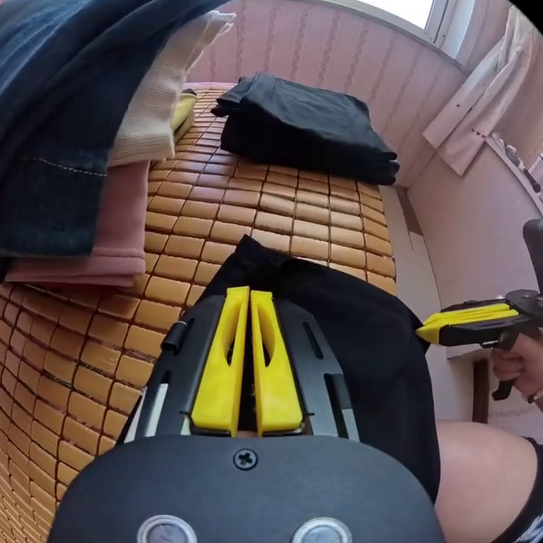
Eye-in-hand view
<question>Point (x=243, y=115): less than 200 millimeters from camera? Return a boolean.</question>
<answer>false</answer>
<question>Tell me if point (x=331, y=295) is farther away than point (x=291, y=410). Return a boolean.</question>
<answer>true</answer>
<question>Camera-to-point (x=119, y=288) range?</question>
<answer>166 millimeters</answer>
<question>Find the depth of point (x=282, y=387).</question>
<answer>68 millimeters</answer>
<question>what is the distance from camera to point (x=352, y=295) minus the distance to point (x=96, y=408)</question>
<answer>87 millimeters</answer>
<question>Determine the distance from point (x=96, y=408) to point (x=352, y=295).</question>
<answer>243 millimeters</answer>
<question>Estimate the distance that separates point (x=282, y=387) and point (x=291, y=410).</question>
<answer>9 millimeters</answer>
